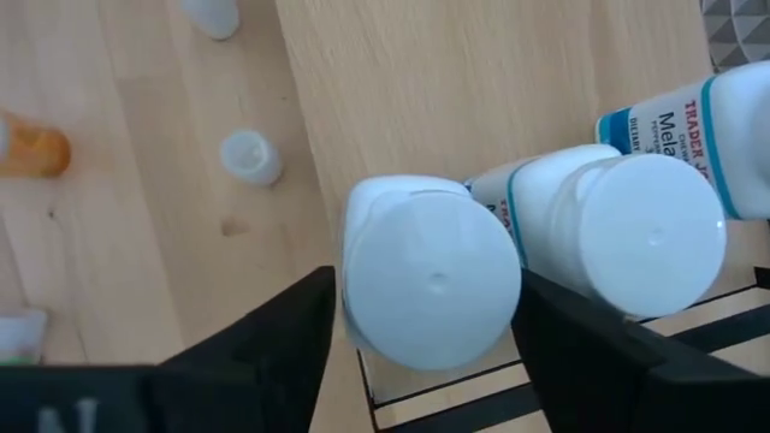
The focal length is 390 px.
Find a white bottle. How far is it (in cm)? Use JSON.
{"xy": [430, 286], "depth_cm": 8.4}
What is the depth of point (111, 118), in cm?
28.3
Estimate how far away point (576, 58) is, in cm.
17.8
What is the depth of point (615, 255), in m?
0.09
